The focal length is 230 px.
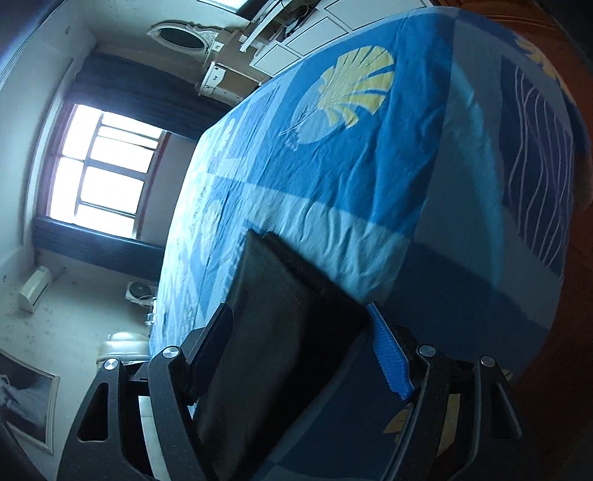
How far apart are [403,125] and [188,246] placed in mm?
626

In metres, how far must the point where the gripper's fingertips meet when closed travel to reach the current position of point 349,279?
0.033

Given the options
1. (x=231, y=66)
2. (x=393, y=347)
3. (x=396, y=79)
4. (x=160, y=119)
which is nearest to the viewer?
(x=393, y=347)

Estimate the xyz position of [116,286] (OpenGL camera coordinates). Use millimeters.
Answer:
(-2656, -549, -2443)

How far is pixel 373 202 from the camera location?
126mm

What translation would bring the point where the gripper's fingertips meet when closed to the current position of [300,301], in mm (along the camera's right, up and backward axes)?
(-1, 3, -13)

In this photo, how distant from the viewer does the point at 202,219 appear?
0.486 metres

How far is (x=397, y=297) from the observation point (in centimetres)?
10.6

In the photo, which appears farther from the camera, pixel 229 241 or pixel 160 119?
pixel 160 119

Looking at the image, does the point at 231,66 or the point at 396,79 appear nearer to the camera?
the point at 396,79

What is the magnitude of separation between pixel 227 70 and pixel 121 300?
3.014m

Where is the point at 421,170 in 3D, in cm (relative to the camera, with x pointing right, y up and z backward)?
(6.5, 4.1, -10.4)

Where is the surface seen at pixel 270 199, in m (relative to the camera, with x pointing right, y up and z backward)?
(-0.030, 0.050, -0.226)

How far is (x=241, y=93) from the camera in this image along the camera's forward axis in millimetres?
2035

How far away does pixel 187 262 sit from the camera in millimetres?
560

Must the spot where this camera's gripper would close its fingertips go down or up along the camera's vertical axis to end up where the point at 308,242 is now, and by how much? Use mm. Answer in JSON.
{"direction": "up", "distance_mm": 40}

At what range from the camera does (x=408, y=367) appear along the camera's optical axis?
65mm

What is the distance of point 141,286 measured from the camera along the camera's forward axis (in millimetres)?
2453

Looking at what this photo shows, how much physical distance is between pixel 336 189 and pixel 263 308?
108 millimetres

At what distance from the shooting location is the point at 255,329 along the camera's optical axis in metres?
0.184

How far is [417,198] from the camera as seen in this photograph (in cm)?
10.5

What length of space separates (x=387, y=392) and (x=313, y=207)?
0.134m

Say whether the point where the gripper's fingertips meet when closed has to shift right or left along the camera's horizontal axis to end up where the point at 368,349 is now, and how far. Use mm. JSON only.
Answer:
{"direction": "right", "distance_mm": 36}

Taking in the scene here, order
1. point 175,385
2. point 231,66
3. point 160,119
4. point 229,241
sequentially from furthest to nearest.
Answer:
point 160,119
point 231,66
point 229,241
point 175,385

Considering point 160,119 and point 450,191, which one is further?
point 160,119

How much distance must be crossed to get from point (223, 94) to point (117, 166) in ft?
5.815

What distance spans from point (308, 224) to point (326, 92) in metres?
0.142
